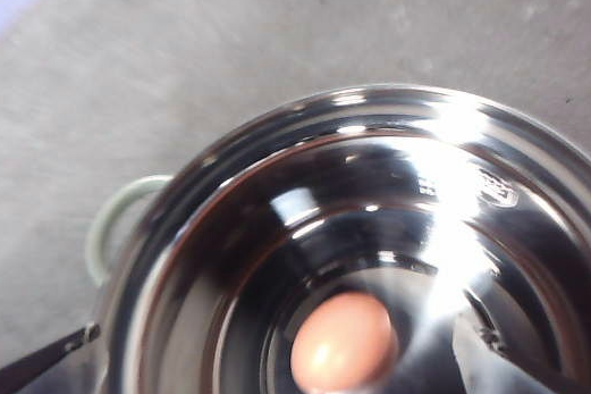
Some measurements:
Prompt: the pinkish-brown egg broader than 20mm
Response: Yes

